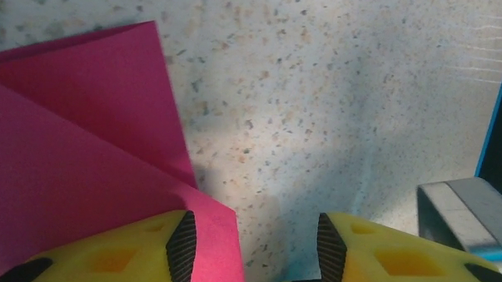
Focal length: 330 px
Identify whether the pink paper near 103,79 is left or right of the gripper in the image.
left
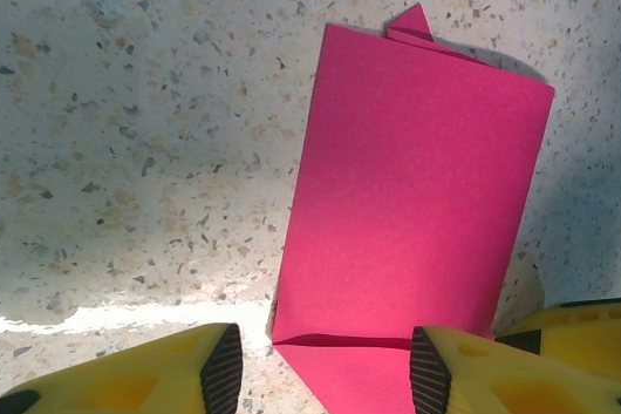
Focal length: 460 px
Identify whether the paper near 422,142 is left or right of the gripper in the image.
right
